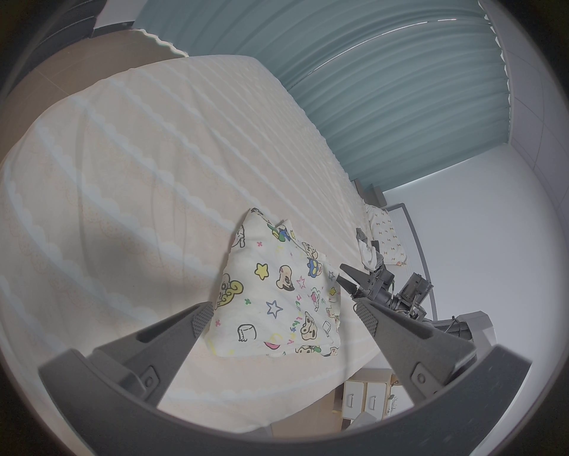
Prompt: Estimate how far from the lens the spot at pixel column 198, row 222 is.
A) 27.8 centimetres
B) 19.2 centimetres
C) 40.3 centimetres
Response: B

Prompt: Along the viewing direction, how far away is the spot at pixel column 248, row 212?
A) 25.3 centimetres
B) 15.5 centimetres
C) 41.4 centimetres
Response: A

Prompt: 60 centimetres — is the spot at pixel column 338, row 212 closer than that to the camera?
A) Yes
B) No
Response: B

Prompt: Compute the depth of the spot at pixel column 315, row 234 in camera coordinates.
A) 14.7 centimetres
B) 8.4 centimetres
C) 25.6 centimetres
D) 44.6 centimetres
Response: D

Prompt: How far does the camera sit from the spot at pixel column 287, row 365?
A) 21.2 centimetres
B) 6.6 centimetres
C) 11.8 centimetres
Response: A

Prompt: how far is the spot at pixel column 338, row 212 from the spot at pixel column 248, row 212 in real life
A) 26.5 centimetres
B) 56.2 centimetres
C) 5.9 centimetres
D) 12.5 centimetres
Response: B

